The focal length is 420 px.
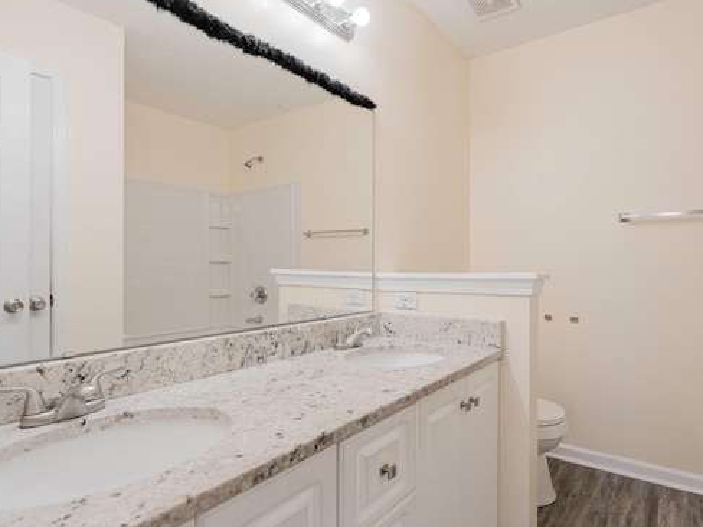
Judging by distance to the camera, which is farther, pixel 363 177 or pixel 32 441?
pixel 363 177

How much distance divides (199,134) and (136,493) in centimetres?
98

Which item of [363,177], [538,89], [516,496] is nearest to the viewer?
[516,496]

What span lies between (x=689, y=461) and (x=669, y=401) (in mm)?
305

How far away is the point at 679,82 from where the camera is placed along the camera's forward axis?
2.06 metres

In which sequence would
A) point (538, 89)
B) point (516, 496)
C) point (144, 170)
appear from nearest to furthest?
point (144, 170) < point (516, 496) < point (538, 89)

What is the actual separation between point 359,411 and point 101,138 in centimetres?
89

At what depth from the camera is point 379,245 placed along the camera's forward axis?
1993 mm

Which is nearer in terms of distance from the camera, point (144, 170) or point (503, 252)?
point (144, 170)

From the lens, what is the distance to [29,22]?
96 centimetres

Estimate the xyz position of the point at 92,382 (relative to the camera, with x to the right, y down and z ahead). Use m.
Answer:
(-0.55, 0.26, 0.94)

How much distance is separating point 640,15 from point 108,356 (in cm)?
288

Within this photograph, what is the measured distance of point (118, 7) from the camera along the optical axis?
111 cm

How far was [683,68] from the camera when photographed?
2052mm

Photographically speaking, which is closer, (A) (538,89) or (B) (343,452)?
(B) (343,452)

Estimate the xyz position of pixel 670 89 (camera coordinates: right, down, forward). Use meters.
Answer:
(1.66, -0.90, 2.08)

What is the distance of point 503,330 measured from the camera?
1525 mm

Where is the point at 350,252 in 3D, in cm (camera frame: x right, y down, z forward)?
(0, -5, 186)

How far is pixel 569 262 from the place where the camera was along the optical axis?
7.78ft

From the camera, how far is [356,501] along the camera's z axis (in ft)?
2.90

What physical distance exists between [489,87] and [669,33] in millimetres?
976

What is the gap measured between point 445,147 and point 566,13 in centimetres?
95

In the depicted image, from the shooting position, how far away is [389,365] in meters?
1.64
